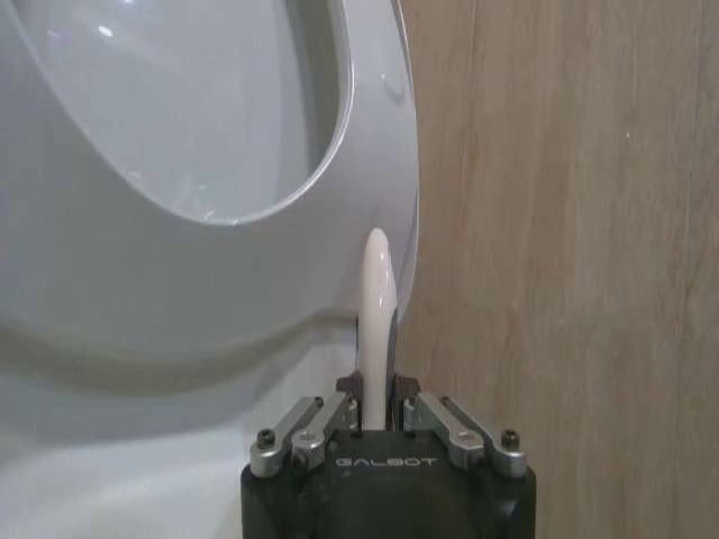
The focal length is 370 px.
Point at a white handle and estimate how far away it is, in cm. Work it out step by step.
Position in the image: (378, 298)
Endpoints: (359, 328), (391, 330)
Size in pixels = sqrt((391 - 359)^2 + (330 - 328)^2) = 32 px
True size ≈ 1.7 cm
Depth = focal length * true size / size in pixels = 370 * 1.7 / 32 = 19.7 cm
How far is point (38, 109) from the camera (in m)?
0.154
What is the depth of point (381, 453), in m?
0.125
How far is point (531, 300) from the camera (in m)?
0.565
